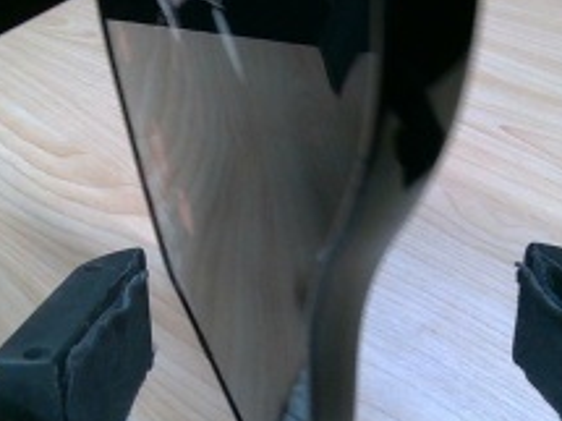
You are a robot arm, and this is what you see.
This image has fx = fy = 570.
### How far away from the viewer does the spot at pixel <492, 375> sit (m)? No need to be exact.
0.22 metres.

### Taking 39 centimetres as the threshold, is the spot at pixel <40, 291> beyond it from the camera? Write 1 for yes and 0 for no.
0

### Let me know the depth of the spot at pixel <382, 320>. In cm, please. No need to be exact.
24 centimetres.

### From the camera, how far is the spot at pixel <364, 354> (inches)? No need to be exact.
9 inches.

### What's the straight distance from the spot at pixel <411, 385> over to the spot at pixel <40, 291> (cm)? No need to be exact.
19 centimetres.

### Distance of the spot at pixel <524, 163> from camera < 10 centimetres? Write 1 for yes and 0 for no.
0

